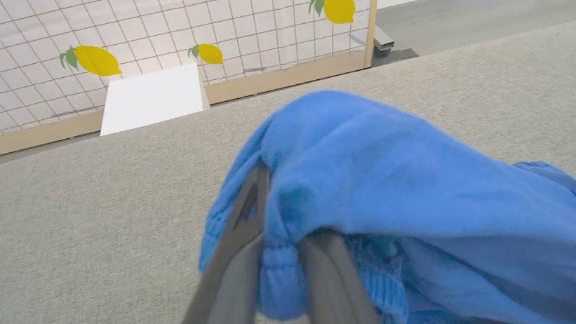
How far away from the viewer does the garment at pixel (x=436, y=228) sit? Reply in plain English.
The camera is separated from the garment at pixel (x=436, y=228) by 10.7 cm.
What's the depth to the spot at pixel (x=201, y=163)? Reply in plain English.
The distance between the camera and the spot at pixel (x=201, y=163) comes out to 31.5 cm.
camera to the spot at pixel (x=536, y=99) distance pls
Reply in plain English.
In this image, the depth of the spot at pixel (x=536, y=99) is roughly 33.9 cm.
